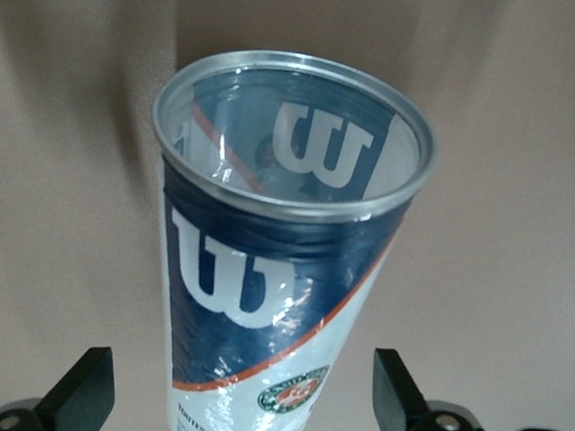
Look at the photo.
Question: please estimate depth for the open-topped can seen at [280, 271]
Answer: around 10.3 cm

Question: Check which of pixel [41, 371] and pixel [315, 230] is farther from the camera.
Answer: pixel [41, 371]

Question: Not the pixel distance, the real one: how far is the open-topped can seen at [280, 271] from pixel [70, 33]?
Answer: around 10.1 cm

Question: Work out whether pixel [305, 230] or pixel [203, 342] is the more distant one.
Answer: pixel [203, 342]

Question: Depth ordering question: pixel [261, 250] in front of pixel [228, 404] relative to the camera?
Answer: yes

Question: Depth estimate for pixel [70, 33], please.
Answer: around 13.3 cm

Question: Checking: how far is pixel [305, 230] from pixel [261, 250]?
Answer: around 1.1 cm

